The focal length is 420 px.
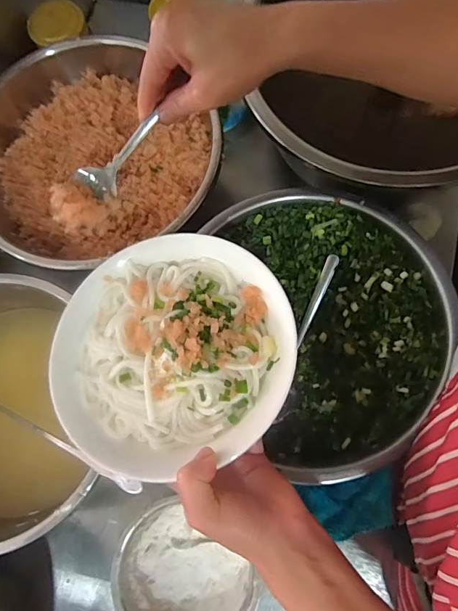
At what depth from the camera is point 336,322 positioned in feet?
1.450

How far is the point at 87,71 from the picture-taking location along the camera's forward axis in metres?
0.545

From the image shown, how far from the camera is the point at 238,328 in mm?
343

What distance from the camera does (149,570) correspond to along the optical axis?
1.486ft

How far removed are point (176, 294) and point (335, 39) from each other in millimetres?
215

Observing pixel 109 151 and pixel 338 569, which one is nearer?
pixel 338 569

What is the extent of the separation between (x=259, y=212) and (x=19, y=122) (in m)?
0.347

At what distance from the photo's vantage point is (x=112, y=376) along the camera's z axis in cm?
34.6

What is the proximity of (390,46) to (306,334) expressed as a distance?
266 mm

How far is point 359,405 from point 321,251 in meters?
0.164

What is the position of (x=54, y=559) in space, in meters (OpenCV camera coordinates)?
(-0.202, 0.296, 0.484)

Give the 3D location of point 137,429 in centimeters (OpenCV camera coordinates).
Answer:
(-7.3, 10.0, 33.6)

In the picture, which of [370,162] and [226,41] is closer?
[226,41]

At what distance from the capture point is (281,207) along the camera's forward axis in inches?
17.65

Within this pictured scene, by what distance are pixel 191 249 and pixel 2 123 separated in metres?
0.376

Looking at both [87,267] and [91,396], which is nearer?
[91,396]

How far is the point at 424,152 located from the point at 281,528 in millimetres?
554

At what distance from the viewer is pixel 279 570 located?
0.267 metres

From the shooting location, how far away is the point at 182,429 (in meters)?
0.332

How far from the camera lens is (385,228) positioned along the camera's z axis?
437mm

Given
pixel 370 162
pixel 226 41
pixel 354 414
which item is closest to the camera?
pixel 226 41

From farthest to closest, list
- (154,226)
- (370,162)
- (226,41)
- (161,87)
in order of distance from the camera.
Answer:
(370,162)
(154,226)
(161,87)
(226,41)

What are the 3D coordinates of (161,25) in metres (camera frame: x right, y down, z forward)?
(-0.043, -0.181, 0.280)
